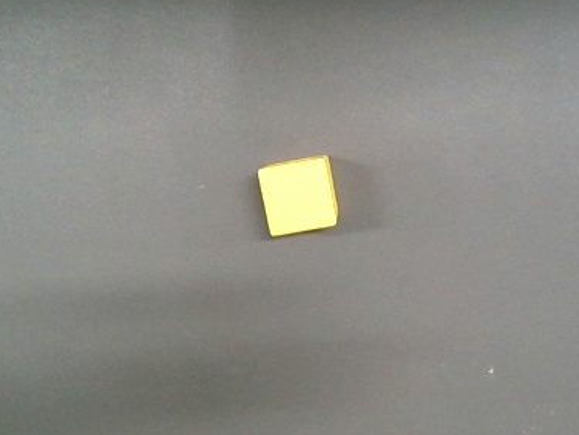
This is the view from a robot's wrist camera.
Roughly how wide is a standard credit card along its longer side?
About 8.6 cm

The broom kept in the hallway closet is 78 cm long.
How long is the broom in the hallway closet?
78 cm

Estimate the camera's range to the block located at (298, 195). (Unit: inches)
About 17.1 inches.

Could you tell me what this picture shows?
A single yellow block with a square top sits on a plain grey surface, seen from above.

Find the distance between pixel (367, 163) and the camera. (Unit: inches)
About 18.6 inches.

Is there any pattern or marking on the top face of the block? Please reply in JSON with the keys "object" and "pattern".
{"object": "block", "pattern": "none, plain"}

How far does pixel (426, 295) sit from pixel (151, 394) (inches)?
About 9.9 inches.

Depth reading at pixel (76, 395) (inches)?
About 20.7 inches.

